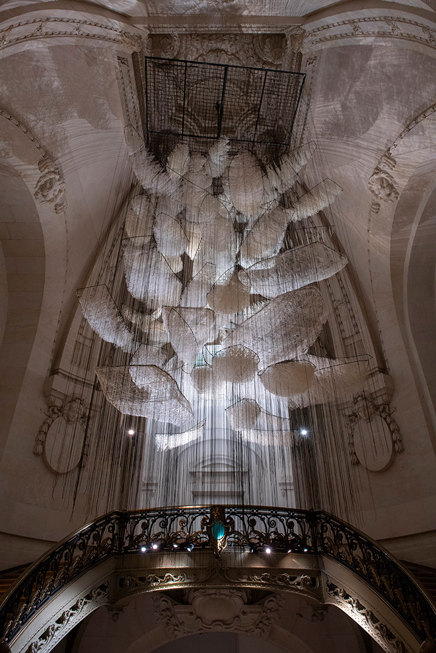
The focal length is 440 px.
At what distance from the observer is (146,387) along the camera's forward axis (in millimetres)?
4523

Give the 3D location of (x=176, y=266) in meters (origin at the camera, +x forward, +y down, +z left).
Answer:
(5.94, -0.81, 0.56)

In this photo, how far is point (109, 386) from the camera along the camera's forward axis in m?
4.71

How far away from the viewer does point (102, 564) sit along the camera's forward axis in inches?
192

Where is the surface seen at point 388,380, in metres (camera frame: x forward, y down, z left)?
(7.04, 0.87, -2.73)

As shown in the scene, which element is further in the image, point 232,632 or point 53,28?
point 232,632

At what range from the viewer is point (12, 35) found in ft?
15.1

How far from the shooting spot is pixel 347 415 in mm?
7410

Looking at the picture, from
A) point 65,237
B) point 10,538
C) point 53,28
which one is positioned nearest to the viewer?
point 53,28

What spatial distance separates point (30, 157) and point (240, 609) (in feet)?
24.3

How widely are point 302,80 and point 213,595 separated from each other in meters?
7.77

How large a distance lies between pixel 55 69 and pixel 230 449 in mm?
6678

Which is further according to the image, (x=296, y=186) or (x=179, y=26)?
(x=296, y=186)

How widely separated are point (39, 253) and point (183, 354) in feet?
12.6

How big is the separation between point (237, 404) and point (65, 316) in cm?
425

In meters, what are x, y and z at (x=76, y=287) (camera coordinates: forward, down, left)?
(8.05, -0.72, 2.59)

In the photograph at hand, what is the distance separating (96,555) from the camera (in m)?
4.89

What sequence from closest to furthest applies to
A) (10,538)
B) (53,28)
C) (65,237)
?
(53,28)
(10,538)
(65,237)

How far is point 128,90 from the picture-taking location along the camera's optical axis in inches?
254

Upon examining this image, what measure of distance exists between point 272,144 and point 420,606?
650 cm

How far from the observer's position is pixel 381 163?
21.8 feet

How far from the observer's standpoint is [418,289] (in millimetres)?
7219

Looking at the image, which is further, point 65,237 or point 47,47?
point 65,237
